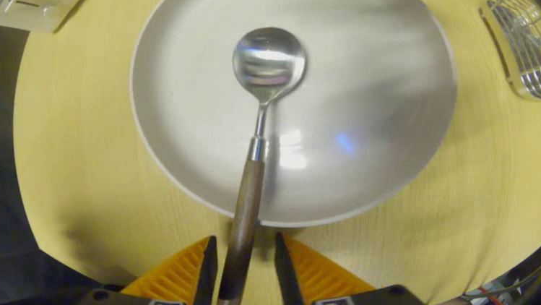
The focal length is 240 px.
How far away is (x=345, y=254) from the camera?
0.492 feet

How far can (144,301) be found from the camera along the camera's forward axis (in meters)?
0.058

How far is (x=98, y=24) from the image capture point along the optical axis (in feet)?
0.602

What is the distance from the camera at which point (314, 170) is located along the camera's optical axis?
14.7cm

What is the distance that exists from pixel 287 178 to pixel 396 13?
0.510 feet

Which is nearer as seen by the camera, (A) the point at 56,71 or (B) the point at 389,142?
(B) the point at 389,142

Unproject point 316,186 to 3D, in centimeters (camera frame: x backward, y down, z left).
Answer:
(-14.3, 2.4, -2.9)

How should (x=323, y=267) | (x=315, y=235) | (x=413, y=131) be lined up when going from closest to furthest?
(x=323, y=267), (x=413, y=131), (x=315, y=235)

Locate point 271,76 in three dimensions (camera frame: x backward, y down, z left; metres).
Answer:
(-0.141, -0.054, -0.002)

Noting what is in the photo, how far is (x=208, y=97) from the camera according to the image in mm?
157

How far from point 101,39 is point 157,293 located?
276 mm

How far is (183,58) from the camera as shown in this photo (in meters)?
0.157

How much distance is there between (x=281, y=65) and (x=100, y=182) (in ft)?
0.681

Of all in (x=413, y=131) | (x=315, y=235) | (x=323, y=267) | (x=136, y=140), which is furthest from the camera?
(x=136, y=140)

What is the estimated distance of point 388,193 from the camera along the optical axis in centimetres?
11.5

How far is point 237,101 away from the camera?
6.09 inches

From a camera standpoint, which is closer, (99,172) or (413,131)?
(413,131)

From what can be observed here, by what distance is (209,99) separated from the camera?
15.7 cm

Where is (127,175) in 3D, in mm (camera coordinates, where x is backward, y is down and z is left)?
(-182, 23, 126)

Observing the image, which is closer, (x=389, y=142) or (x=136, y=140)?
(x=389, y=142)

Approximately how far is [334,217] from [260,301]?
0.117m

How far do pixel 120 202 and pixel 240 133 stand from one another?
14.0 cm

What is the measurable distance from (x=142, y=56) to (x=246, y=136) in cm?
10.7
